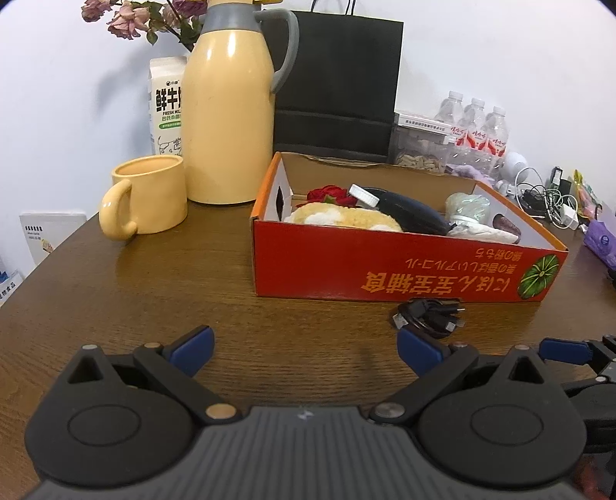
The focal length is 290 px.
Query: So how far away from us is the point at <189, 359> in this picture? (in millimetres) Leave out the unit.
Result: 109
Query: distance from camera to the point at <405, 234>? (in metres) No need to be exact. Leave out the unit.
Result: 0.20
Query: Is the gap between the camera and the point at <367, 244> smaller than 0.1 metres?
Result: no
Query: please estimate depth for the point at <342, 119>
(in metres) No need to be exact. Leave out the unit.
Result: 0.46
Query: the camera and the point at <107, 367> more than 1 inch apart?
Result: yes
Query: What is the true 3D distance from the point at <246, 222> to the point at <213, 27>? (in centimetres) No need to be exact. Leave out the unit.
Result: 28
